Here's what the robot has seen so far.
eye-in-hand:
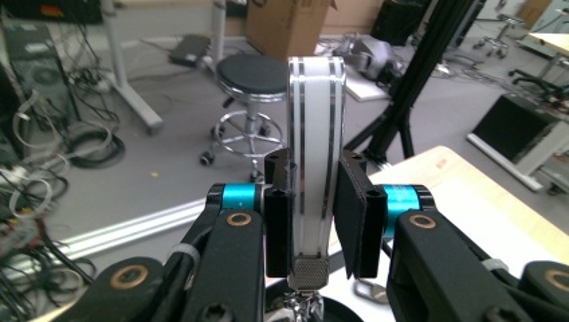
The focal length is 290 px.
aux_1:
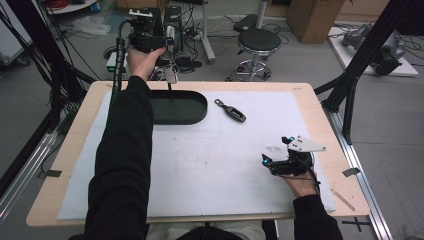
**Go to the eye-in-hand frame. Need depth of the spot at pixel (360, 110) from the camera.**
about 78.1 inches

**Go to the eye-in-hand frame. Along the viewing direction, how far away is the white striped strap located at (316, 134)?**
about 3.3 inches

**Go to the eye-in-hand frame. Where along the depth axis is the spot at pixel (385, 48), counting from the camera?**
about 86.4 inches

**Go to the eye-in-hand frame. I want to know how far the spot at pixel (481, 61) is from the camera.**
about 130.3 inches

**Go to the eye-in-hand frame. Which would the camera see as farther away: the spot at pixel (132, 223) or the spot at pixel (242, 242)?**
the spot at pixel (132, 223)

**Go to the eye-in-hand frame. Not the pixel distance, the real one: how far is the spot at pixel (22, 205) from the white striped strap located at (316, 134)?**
about 51.0 inches

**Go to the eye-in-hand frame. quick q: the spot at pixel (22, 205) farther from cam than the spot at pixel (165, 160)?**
no

